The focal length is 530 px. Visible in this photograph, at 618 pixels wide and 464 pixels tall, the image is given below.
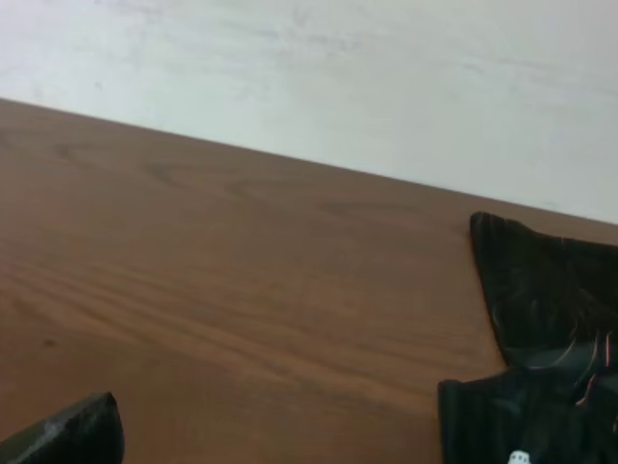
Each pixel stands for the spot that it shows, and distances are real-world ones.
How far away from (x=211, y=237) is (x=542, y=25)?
37.2 centimetres

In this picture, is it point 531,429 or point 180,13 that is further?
point 180,13

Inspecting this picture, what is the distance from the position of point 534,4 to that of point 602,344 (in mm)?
326

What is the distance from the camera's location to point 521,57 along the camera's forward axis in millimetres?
508

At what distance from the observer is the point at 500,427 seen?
29.9 cm

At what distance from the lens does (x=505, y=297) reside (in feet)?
1.355

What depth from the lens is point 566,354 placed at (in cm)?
35.5

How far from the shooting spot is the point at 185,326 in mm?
369

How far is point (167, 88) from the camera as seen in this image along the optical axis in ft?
2.134

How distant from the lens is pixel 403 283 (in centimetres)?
42.8

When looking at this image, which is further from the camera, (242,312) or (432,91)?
(432,91)

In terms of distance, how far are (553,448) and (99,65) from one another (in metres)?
0.633

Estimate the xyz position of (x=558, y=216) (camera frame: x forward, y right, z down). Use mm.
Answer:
(554, 277, -17)

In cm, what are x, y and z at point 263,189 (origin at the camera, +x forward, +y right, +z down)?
(56.0, -4.5, -4.5)

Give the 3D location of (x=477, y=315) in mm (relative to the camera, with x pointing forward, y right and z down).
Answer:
(396, 132, 65)

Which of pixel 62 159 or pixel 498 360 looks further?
pixel 62 159

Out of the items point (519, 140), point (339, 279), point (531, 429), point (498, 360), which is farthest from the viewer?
point (519, 140)

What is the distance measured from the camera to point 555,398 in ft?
1.048

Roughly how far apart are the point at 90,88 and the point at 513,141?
51.1 cm

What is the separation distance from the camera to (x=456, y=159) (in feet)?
1.880

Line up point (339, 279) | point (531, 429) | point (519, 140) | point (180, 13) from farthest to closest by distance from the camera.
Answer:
point (180, 13), point (519, 140), point (339, 279), point (531, 429)

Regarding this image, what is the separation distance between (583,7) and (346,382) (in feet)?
1.354

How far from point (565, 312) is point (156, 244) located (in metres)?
0.340
